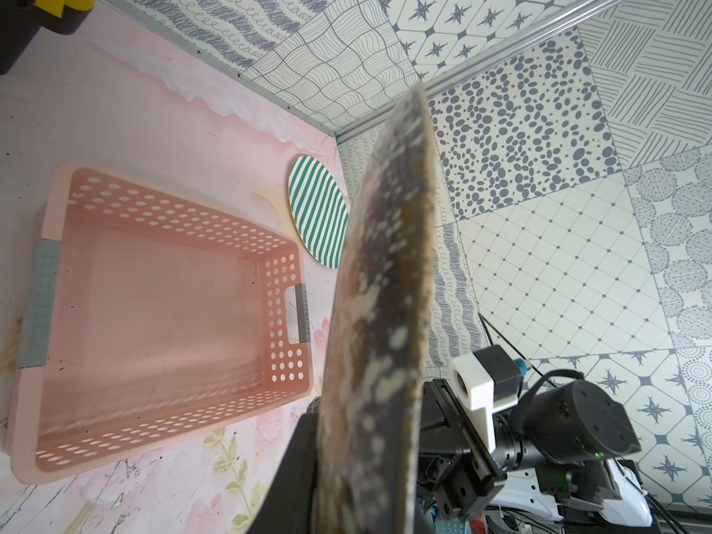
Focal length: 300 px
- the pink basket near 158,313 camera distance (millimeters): 326
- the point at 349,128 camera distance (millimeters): 892
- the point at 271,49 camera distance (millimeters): 535
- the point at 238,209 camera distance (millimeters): 472
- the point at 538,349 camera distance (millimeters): 750
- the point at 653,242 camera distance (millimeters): 644
